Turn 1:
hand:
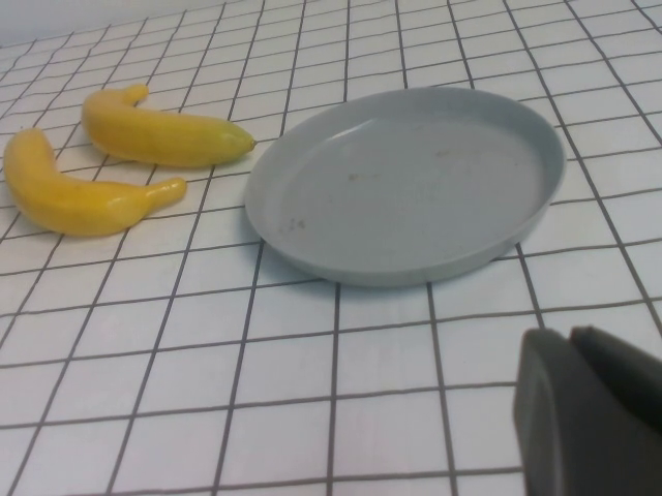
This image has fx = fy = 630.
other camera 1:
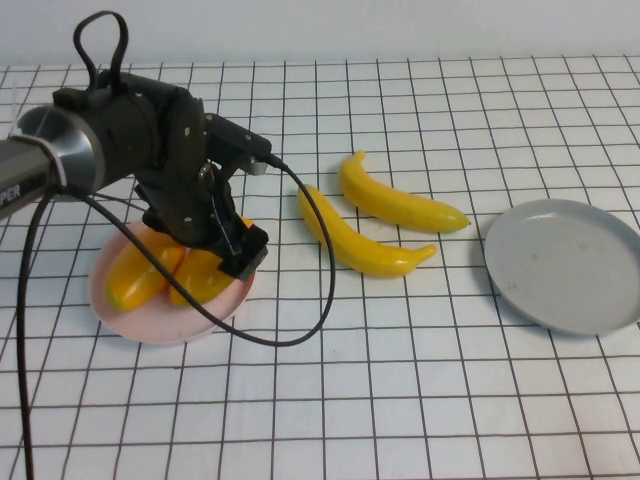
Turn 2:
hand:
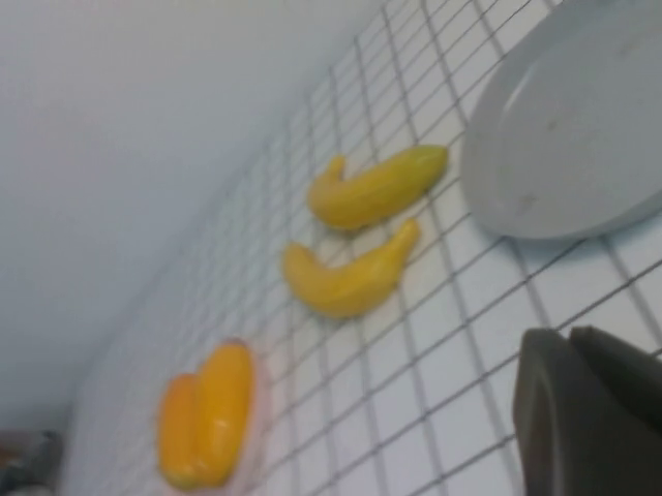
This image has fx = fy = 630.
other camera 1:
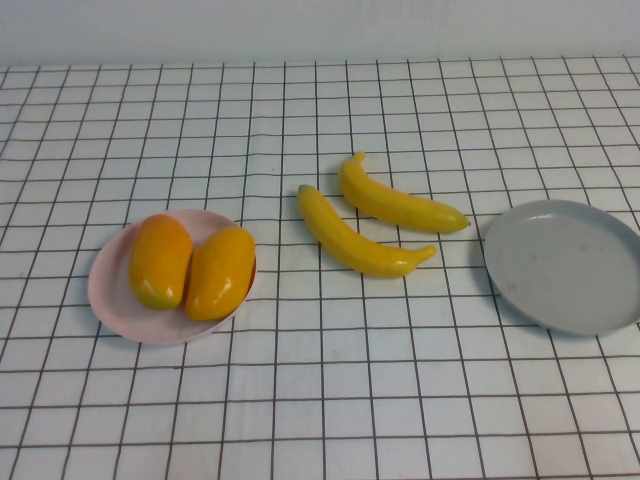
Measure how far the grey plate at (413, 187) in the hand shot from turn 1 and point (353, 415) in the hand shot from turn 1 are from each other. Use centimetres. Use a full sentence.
The direct distance between the grey plate at (413, 187) in the hand shot from turn 1 and point (353, 415) in the hand shot from turn 1 works out to 16.4 centimetres.

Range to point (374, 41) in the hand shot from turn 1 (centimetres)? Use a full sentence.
The distance from the camera to point (374, 41) in the hand shot from turn 1 comes out to 56.8 centimetres.

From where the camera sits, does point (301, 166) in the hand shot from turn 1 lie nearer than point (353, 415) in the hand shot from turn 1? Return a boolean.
false

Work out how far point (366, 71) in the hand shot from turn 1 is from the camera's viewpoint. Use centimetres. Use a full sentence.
Point (366, 71) in the hand shot from turn 1 is at a depth of 52.5 centimetres.

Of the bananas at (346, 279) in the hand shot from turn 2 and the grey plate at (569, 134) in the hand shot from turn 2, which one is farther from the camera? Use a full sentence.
Of the grey plate at (569, 134) in the hand shot from turn 2 and the bananas at (346, 279) in the hand shot from turn 2, the one with the larger depth is the bananas.

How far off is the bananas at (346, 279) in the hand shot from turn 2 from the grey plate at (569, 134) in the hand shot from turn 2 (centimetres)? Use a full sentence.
The 3D distance between the grey plate at (569, 134) in the hand shot from turn 2 and the bananas at (346, 279) in the hand shot from turn 2 comes to 17.8 centimetres.

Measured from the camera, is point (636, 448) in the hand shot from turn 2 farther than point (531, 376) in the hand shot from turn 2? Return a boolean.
false

